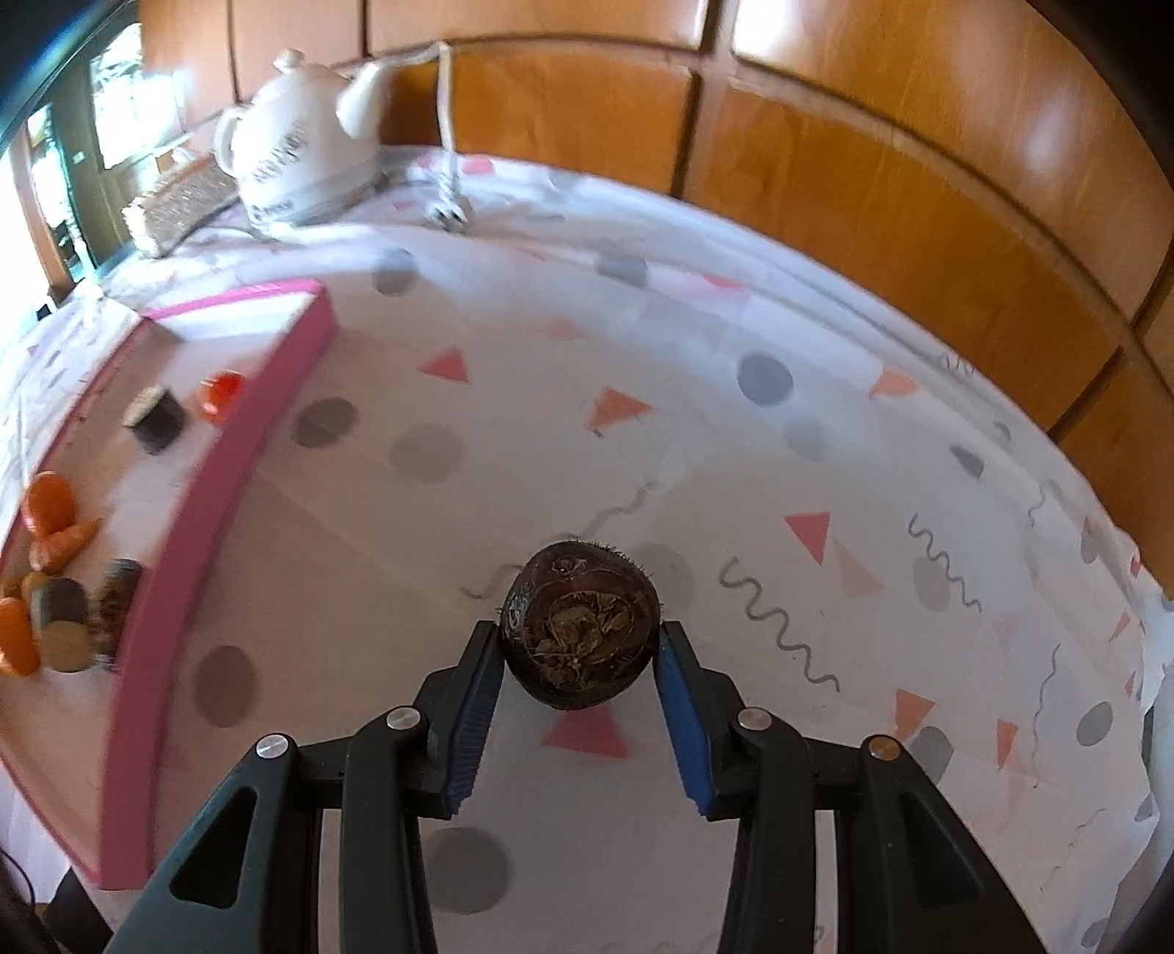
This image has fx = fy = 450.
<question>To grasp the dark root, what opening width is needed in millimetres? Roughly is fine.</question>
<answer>42</answer>
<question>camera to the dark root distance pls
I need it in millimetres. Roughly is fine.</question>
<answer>109</answer>
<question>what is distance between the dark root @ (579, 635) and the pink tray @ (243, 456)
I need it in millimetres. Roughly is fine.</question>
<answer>161</answer>
